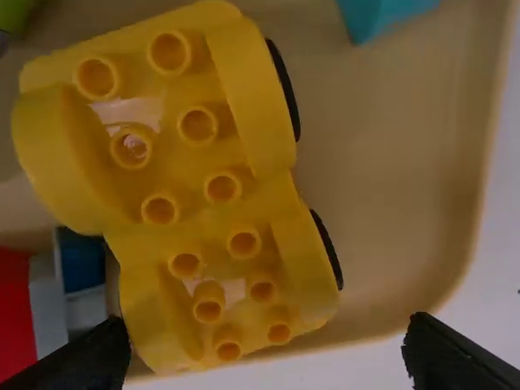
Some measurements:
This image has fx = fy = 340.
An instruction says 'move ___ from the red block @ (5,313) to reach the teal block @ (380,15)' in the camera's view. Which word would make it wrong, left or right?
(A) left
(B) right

A

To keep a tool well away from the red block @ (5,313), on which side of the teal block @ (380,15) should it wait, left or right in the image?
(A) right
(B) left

A

